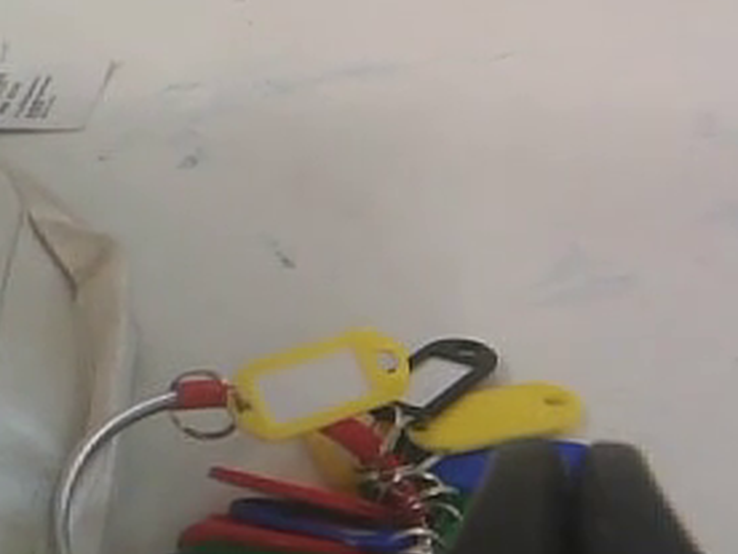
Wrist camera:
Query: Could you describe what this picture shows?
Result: A dark gripper is close to a bunch of yellow, black, red, blue and green plastic tags with metal rings, lying on a scuffed whitish surface beside a pale, crinkled item and a printed label.
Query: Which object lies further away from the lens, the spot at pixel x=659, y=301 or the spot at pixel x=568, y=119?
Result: The spot at pixel x=568, y=119 is further away.
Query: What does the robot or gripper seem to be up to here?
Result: It seems to be reaching toward a bunch of colourful plastic tags, perhaps to pick them up.
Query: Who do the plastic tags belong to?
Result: I can't tell from the photo who owns them.
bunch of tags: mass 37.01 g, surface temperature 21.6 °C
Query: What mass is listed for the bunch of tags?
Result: The listed mass is 37.01 g.
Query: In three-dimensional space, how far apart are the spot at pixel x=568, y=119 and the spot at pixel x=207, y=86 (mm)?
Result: Straight line: 139 millimeters.
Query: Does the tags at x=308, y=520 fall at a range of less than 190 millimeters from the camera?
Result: no
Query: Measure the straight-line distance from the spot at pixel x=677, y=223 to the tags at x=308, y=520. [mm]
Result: The distance is about 167 millimeters.
